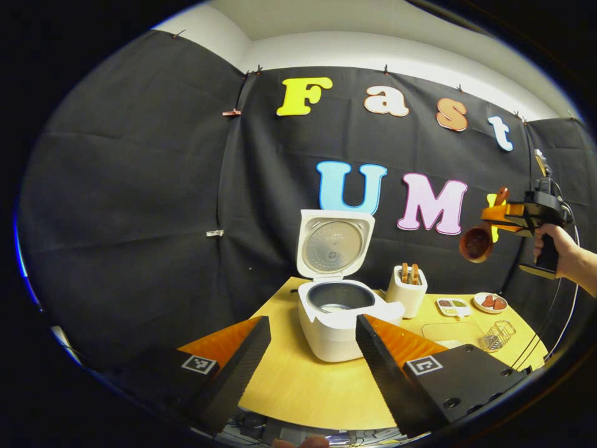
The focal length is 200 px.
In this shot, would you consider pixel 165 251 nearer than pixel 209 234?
Yes

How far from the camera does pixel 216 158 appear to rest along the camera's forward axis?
3.000 feet

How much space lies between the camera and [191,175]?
0.79 metres

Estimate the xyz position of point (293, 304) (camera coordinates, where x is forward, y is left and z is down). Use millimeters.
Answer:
(714, 24, 354)

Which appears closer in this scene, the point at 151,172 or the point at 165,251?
the point at 151,172

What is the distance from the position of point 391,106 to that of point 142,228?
4.185ft

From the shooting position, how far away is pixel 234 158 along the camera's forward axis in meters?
0.98

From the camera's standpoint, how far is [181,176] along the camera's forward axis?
2.409 feet

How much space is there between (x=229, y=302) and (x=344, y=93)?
152.5cm

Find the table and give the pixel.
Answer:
[310,386]

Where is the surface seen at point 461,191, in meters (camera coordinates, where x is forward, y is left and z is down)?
(0.717, -0.785, -0.189)

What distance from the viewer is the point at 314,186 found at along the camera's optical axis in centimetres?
92.3

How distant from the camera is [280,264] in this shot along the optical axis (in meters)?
1.02

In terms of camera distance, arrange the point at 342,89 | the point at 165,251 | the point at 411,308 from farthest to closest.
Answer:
the point at 342,89, the point at 165,251, the point at 411,308

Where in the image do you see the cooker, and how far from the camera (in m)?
(334, 317), 0.396 m

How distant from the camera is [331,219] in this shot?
0.56m

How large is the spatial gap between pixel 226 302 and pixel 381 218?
1.03m

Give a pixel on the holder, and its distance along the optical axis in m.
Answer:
(406, 290), 0.583 m

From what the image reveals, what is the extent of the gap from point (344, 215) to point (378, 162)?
18.71 inches

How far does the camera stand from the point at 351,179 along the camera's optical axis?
88.1cm
